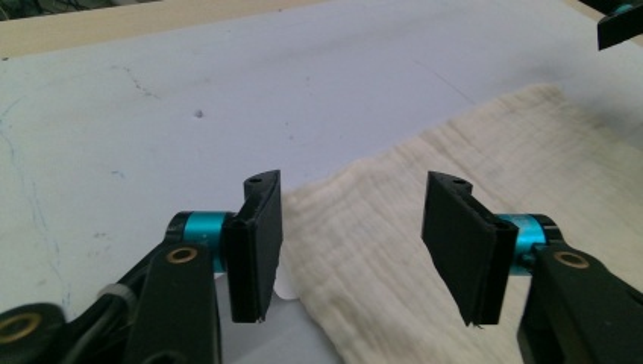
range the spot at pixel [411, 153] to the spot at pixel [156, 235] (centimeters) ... 15.7
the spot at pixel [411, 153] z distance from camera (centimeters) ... 21.8
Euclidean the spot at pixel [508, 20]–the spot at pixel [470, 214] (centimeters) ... 39.8
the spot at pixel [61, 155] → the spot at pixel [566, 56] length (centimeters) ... 45.1
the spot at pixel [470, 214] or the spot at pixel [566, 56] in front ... spot at pixel [470, 214]
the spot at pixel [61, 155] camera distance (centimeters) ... 17.0
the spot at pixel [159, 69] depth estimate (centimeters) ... 22.2
